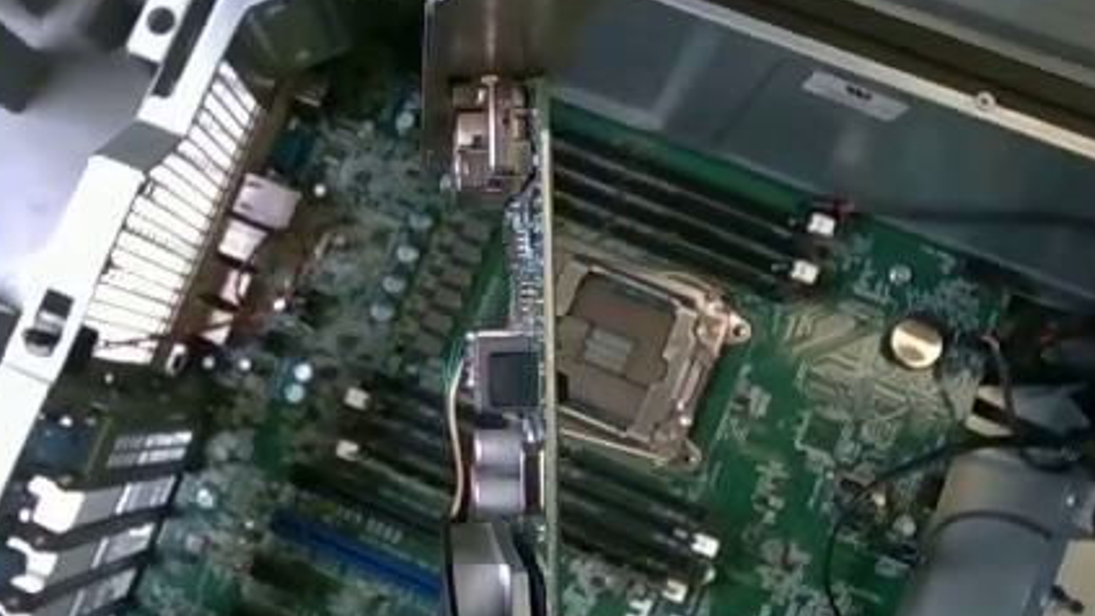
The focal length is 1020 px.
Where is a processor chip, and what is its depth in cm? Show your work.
Position in the image: (640, 337)
Opposite edges: (606, 443), (656, 275)
Apparent size = sqrt((656 - 606)^2 + (443 - 275)^2) = 175 px
Physical size ≈ 7.2 cm
Distance from the camera = focal length * physical size / apparent size = 1020 * 7.2 / 175 = 42.0 cm
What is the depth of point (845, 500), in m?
0.404
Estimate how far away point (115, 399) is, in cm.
34.8
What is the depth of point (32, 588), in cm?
32.0
